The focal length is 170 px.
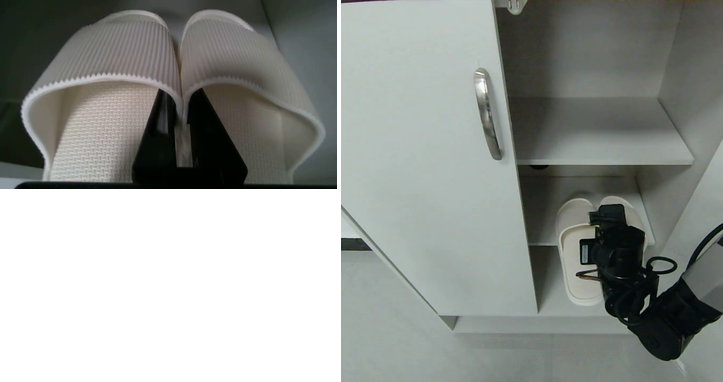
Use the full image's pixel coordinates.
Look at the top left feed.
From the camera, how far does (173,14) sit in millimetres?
247

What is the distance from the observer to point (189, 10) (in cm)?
23.1

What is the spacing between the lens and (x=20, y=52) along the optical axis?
0.213 m

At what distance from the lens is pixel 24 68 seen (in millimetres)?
207

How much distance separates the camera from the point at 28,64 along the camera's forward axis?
209mm

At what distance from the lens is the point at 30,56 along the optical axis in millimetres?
214

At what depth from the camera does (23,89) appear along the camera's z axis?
192mm

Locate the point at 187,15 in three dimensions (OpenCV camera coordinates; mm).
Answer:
(26, -105, 230)

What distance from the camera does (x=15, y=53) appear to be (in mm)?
212

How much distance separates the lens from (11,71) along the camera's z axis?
0.665 feet
